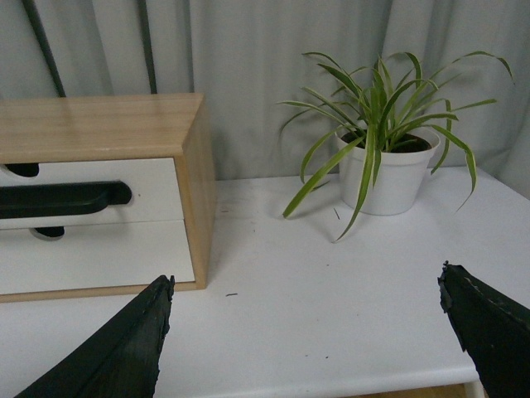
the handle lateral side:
left
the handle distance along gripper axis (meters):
0.223
